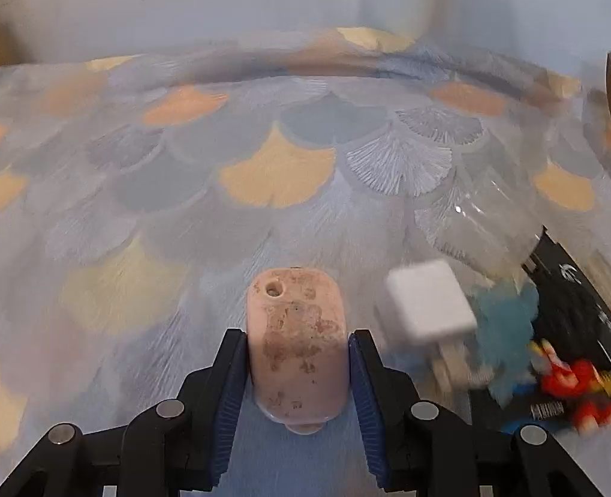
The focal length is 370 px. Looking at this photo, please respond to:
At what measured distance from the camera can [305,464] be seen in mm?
110

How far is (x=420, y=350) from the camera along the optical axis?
0.12 m

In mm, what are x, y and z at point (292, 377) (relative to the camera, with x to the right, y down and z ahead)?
(-4, 41, 113)

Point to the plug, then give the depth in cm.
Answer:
[429, 304], 12.0 cm

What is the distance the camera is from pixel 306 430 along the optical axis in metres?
0.12

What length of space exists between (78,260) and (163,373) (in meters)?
0.07

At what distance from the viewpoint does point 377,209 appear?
17.2 cm

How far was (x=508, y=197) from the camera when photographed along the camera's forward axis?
0.19m

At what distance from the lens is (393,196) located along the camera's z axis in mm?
175

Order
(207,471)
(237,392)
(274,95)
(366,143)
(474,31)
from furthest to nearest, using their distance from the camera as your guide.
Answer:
(474,31) > (274,95) > (366,143) > (237,392) > (207,471)

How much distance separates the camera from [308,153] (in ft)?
0.61

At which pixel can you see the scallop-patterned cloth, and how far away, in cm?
(276, 181), 18.1 cm

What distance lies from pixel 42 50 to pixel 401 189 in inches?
14.36

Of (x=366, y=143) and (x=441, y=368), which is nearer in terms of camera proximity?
(x=441, y=368)

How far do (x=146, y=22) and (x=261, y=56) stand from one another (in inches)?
5.87

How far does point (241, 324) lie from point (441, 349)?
2.95 inches

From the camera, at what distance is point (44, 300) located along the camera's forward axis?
13.9cm

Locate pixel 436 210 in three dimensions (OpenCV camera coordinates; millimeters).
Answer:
(64, -18, 173)

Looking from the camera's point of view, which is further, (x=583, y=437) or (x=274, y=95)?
(x=274, y=95)
